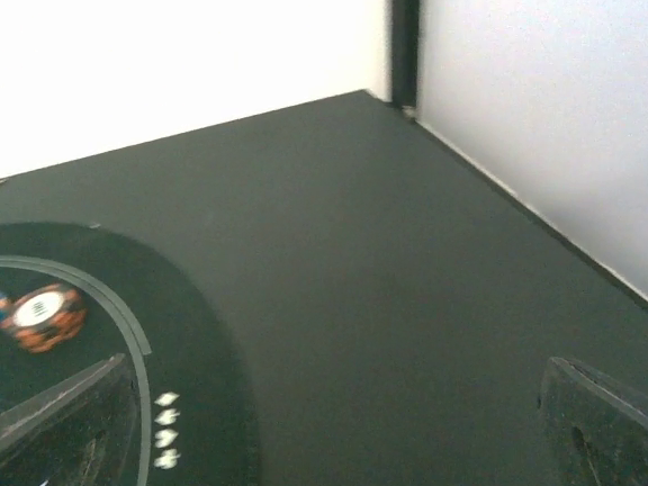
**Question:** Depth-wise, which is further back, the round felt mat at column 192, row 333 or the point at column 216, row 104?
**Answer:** the point at column 216, row 104

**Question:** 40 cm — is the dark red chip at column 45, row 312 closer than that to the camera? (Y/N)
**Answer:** Y

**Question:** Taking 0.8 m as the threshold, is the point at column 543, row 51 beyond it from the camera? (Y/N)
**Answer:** N

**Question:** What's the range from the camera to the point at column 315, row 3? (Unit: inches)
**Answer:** 17.8 in

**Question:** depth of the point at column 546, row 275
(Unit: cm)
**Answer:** 27.4 cm

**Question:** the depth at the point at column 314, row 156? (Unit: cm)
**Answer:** 41.6 cm

